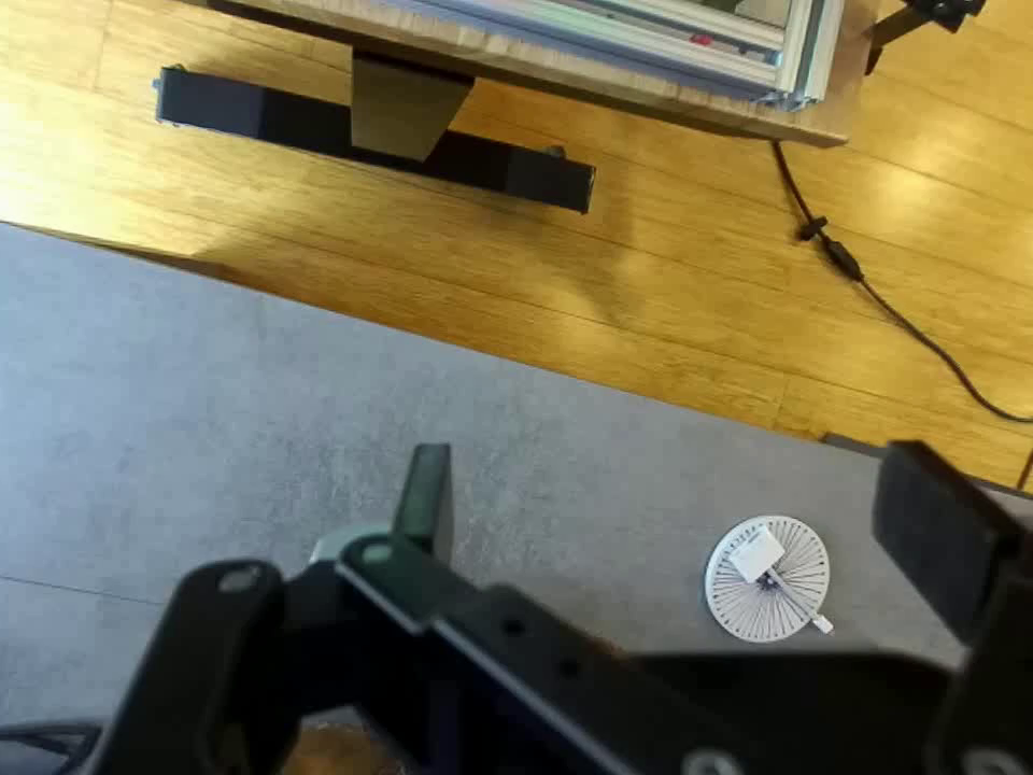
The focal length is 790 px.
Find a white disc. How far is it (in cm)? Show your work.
Pixel: (753, 609)
Opposite edges: (720, 624), (814, 530)
Size in pixels = sqrt((814 - 720)**2 + (624 - 530)**2) = 133 px
Actual size ~ 10.5 cm
Depth = focal length * actual size / size in pixels = 790 * 10.5 / 133 = 62.4 cm
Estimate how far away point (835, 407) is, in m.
1.520
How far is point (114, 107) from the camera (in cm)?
121.2
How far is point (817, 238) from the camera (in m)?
1.462
